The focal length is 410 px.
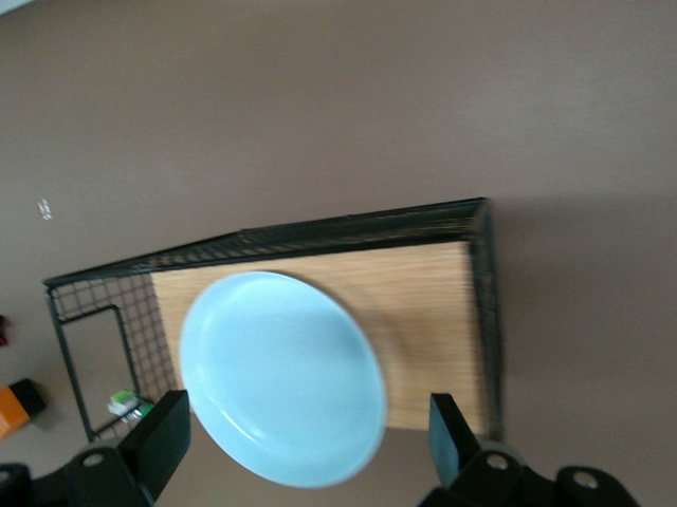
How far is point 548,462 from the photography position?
439 millimetres

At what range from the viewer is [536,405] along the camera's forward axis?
1.414ft

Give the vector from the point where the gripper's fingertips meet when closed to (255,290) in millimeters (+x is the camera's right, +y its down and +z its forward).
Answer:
(-53, -33, 140)

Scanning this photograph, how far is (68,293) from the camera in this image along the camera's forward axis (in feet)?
2.077

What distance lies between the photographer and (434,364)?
27.6 cm

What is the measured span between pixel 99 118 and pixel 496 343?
0.595 m

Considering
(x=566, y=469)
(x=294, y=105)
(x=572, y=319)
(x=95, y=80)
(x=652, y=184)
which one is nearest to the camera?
(x=566, y=469)

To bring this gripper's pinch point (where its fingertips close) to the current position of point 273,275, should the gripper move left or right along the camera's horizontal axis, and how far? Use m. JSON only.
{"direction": "left", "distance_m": 0.037}

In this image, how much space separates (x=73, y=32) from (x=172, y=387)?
1.729ft

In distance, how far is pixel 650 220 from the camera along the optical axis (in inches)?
14.22

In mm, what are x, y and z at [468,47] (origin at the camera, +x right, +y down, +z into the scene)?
(120, -198, 385)

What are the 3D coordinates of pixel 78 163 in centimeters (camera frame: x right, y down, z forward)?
(-39.1, -13.7, 60.5)

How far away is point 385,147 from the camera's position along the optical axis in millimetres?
434

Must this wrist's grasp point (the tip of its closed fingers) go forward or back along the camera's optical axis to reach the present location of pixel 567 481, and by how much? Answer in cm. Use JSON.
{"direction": "back", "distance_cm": 6.8}

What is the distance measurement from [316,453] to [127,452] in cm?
22.5

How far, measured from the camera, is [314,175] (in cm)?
47.0

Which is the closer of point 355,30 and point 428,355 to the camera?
point 428,355

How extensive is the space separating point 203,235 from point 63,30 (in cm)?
34.9

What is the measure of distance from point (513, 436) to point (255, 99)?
1.578ft

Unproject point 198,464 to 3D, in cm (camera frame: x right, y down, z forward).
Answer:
(-22.6, 33.1, 64.2)

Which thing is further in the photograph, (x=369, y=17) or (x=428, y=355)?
(x=369, y=17)

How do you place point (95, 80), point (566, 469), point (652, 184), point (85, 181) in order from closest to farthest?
point (566, 469) → point (652, 184) → point (95, 80) → point (85, 181)

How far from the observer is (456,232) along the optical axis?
0.265 metres

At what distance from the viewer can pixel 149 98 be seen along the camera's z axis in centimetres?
53.4

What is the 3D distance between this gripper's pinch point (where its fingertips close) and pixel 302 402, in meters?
0.158

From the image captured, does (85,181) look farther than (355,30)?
Yes

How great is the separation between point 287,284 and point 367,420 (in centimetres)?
11.2
